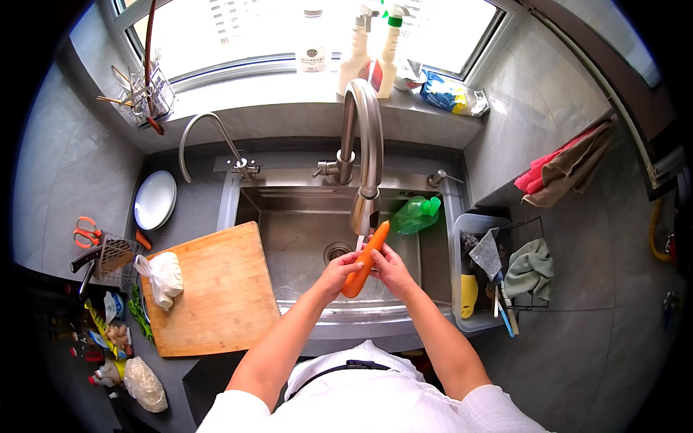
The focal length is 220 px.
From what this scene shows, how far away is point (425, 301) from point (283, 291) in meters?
0.53

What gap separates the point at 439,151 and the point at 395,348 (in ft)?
2.04

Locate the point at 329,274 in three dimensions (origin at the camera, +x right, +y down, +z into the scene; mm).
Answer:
(-49, 102, 441)

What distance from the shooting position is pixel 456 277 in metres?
0.53

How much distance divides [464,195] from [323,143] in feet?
1.59

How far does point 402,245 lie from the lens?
108.0 cm

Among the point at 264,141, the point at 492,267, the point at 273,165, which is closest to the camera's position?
the point at 492,267

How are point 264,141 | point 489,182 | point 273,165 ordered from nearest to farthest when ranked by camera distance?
point 489,182, point 264,141, point 273,165

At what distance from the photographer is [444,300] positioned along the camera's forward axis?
61.1 centimetres

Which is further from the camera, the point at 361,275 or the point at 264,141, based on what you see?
the point at 264,141

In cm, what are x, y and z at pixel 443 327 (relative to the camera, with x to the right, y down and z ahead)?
(16.9, 19.4, 36.5)

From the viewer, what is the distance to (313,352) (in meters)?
0.51

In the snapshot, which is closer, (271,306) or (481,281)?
(271,306)

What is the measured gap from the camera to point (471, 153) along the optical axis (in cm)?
63.9

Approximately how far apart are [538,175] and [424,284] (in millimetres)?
562

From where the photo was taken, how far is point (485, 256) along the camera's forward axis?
1.679 ft

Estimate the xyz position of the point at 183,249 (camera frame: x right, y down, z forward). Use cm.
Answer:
(-49.8, 7.4, 50.6)

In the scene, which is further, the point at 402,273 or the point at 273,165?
the point at 273,165

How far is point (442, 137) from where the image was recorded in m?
0.62

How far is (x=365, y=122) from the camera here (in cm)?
24.4

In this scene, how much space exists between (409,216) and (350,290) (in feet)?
0.96

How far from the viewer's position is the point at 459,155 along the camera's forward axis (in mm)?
690

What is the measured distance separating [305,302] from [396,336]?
0.30 metres
